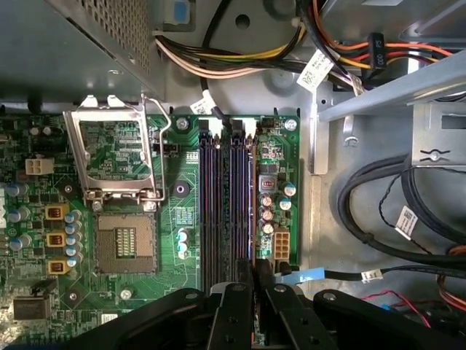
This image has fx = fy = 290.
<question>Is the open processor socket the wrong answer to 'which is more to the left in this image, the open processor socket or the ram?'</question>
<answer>No.</answer>
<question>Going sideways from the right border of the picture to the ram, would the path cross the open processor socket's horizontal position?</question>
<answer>No.</answer>
